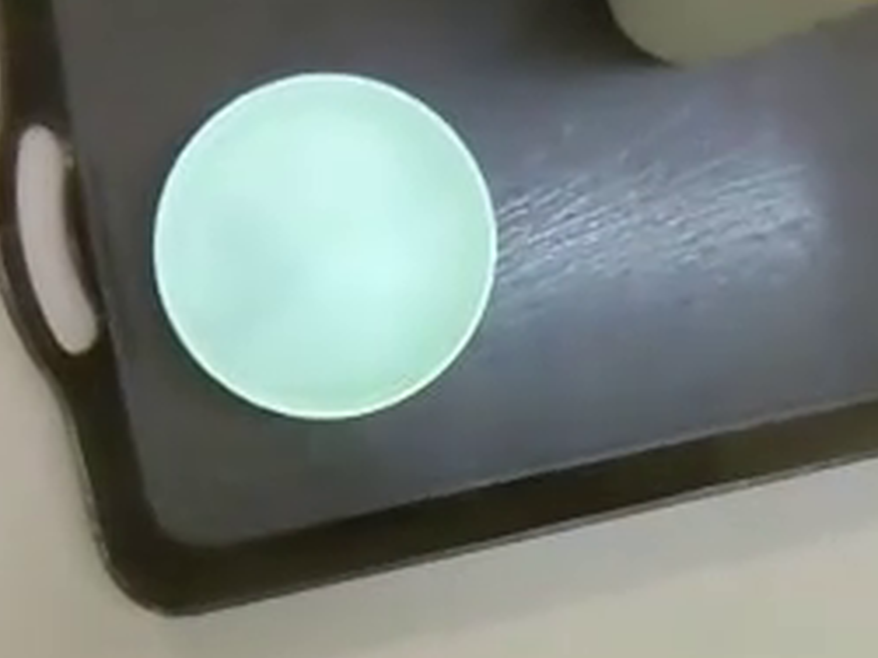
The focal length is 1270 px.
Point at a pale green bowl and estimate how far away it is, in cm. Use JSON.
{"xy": [327, 215], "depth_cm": 44.4}
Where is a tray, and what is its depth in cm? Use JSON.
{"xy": [764, 274], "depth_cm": 50.1}
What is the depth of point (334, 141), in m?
0.424
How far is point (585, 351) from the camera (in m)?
0.490
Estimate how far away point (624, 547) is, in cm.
51.2
